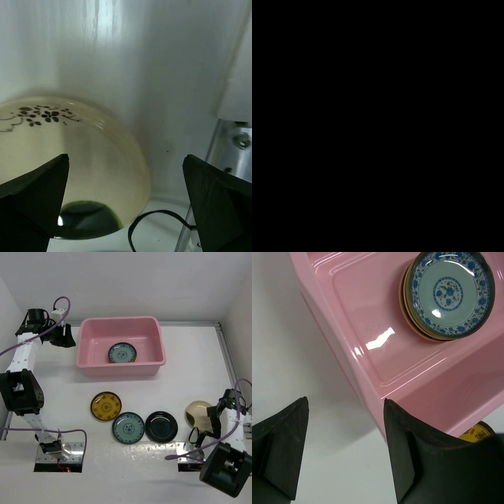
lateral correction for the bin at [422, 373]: Right
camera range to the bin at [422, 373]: 36.0 centimetres
